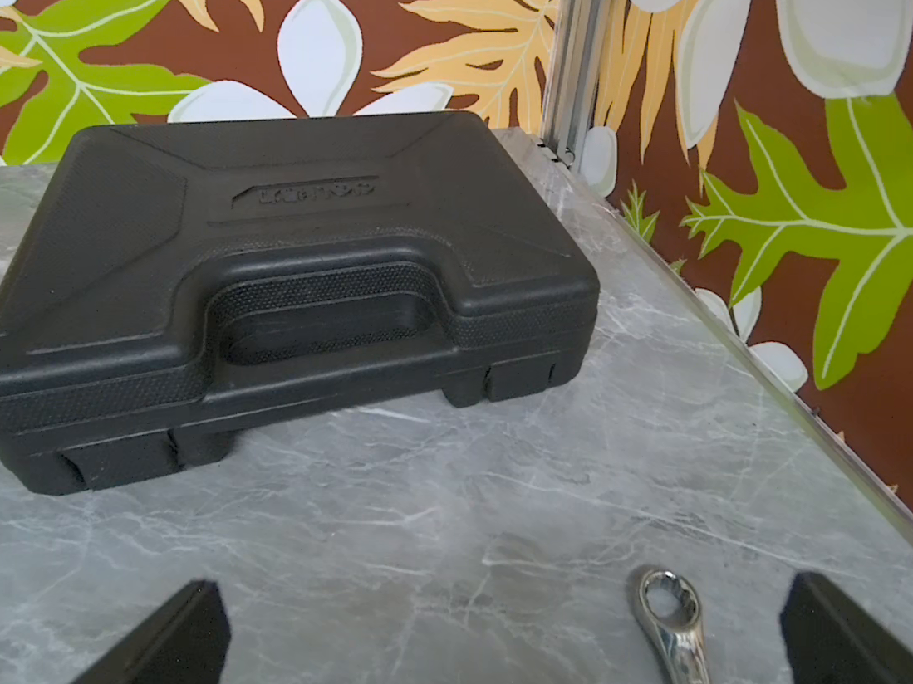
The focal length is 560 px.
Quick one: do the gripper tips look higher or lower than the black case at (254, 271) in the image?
lower

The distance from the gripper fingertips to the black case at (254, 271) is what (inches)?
6.8

